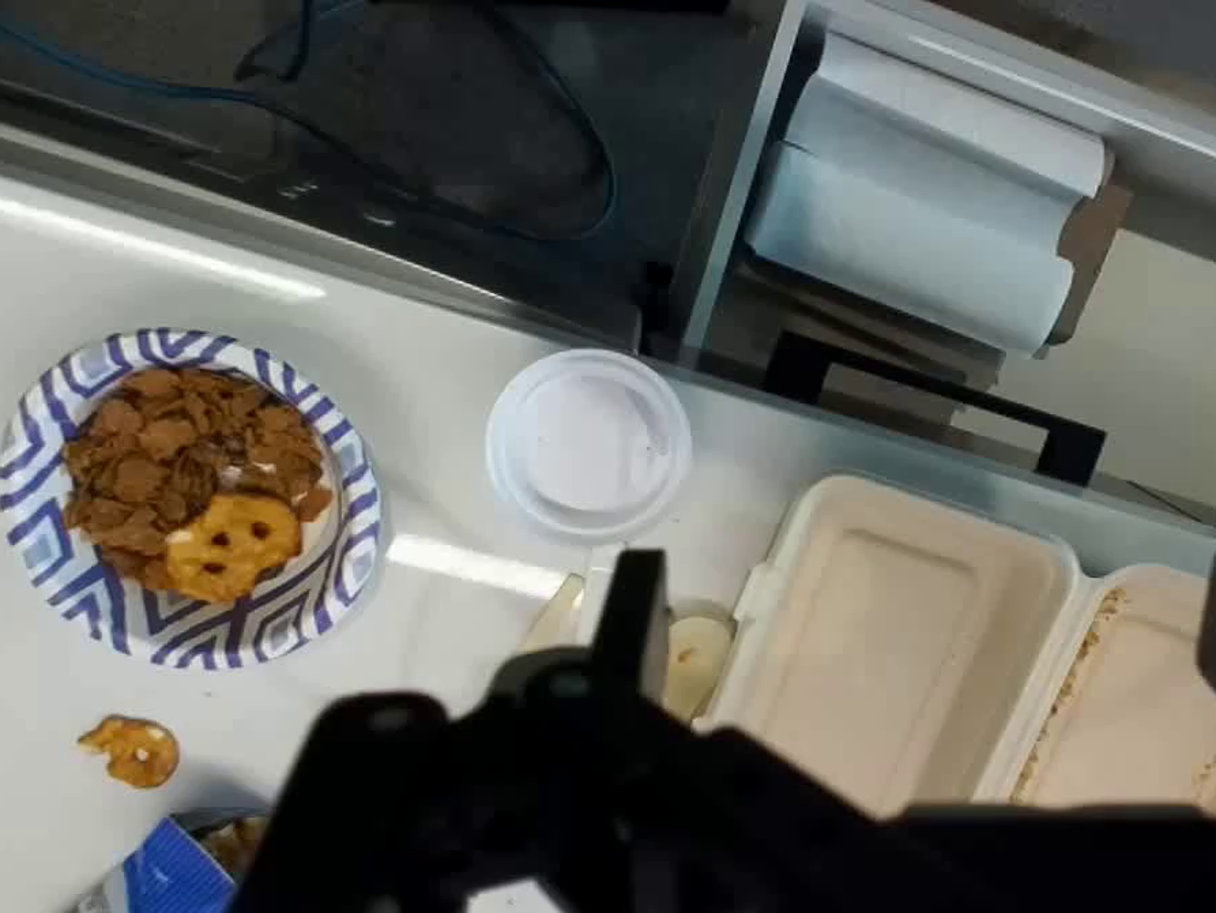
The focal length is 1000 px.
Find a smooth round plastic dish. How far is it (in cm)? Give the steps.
Location: (593, 443)
Edges: (485, 446), (692, 446)
Span in pixels = 692 − 485 = 207 px
Real span ≈ 9.4 cm
Depth = focal length × real span ÷ span in pixels = 1000 × 9.4 ÷ 207 = 45.4 cm
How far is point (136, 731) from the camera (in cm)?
47.5
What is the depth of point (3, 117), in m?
0.46
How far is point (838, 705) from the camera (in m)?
0.52
